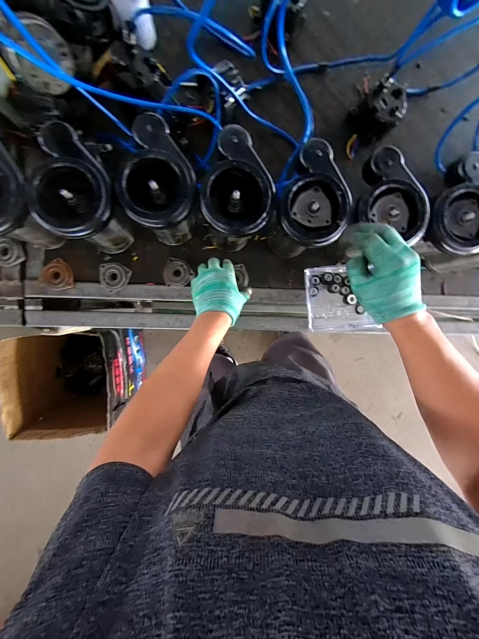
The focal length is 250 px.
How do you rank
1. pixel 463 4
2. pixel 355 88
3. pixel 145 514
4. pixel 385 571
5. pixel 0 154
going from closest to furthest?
pixel 385 571
pixel 145 514
pixel 463 4
pixel 0 154
pixel 355 88

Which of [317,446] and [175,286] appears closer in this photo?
[317,446]

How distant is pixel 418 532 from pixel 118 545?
233 mm

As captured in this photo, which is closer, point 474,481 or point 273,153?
point 474,481

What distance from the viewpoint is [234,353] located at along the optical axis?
1362mm

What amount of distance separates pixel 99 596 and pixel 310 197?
0.51 meters

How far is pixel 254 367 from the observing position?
1.557 ft

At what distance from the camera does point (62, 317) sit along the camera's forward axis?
1.821ft

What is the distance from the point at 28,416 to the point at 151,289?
34.32 inches

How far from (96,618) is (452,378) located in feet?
1.34

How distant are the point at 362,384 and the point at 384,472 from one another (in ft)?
4.46

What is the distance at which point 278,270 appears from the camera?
23.39 inches

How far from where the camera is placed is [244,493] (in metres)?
0.22

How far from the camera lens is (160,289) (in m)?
0.56

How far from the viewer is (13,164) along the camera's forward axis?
1.247 ft

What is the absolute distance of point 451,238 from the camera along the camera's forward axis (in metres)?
0.42

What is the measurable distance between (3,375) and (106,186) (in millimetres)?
895

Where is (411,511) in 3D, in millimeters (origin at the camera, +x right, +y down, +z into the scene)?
(132, 148, 192)

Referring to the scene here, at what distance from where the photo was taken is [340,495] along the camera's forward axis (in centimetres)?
21.6

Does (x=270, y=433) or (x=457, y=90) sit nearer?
(x=270, y=433)

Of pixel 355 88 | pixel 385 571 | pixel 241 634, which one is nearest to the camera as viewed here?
pixel 241 634

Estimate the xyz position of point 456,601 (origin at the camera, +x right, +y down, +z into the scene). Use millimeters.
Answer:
(127, 166, 146)

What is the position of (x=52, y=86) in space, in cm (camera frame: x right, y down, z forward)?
(-38.3, -47.7, 50.9)
